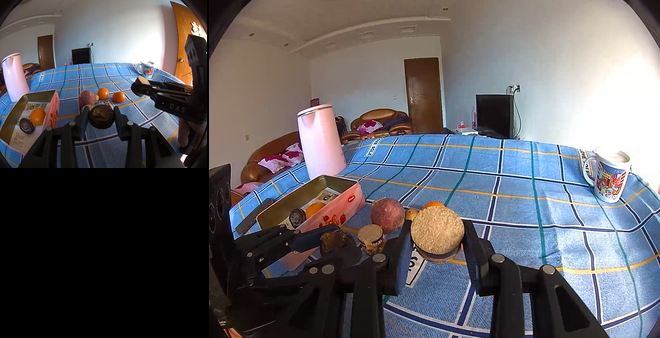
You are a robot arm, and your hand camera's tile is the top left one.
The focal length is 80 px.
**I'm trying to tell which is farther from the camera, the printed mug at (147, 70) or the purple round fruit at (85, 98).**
the printed mug

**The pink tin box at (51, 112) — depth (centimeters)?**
around 14.4 centimeters

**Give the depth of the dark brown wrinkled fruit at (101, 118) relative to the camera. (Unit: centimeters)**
around 9.8 centimeters

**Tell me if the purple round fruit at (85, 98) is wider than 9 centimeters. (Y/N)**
N

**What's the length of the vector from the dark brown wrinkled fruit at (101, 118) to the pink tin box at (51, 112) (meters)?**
around 0.119 meters

